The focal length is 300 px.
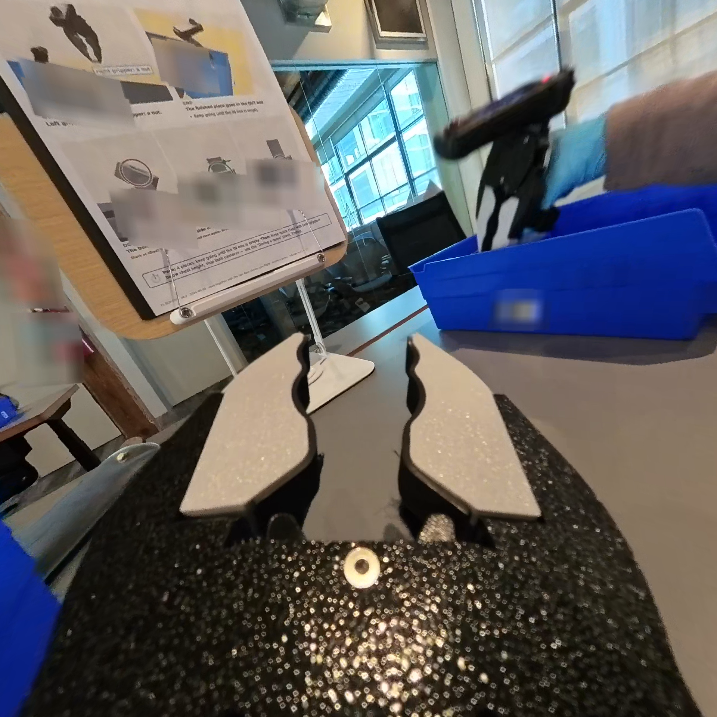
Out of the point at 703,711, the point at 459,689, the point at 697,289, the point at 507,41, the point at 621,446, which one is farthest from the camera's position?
the point at 507,41

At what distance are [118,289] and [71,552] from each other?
0.256 m

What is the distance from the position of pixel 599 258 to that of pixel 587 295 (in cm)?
3.6

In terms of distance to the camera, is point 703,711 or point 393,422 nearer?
point 703,711

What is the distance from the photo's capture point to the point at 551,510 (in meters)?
0.062

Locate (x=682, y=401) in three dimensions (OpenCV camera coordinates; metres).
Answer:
(0.206, 0.027, 0.191)

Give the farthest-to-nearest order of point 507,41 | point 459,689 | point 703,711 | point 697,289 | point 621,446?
point 507,41, point 697,289, point 621,446, point 703,711, point 459,689

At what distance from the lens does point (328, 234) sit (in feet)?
1.480

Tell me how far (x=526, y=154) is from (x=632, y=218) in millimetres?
199

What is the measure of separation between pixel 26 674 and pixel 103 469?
0.273 metres

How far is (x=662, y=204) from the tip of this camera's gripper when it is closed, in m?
0.442

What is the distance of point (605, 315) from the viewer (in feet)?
0.885

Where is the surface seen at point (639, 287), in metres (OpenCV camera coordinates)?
(0.222, -0.056, 0.238)

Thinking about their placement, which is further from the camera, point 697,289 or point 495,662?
point 697,289

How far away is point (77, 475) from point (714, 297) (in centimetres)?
370.7

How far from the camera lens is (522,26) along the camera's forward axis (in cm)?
306.8

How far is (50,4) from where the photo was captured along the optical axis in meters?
0.292

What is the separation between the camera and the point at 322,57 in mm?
2649

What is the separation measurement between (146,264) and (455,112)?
177.63 inches

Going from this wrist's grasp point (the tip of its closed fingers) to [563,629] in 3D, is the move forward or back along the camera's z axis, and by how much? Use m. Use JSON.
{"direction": "back", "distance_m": 0.101}

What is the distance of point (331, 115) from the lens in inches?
172.56

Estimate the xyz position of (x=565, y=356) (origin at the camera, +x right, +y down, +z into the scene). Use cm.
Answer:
(19.2, -0.2, 28.0)

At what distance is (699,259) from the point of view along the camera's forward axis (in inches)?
8.01

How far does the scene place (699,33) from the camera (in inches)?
92.46

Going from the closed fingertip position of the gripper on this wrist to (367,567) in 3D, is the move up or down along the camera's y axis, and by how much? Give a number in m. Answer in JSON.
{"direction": "down", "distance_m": 0.045}

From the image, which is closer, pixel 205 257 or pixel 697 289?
pixel 697 289

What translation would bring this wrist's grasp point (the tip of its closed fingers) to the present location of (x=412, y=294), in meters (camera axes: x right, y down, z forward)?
(0.133, -0.149, 0.594)
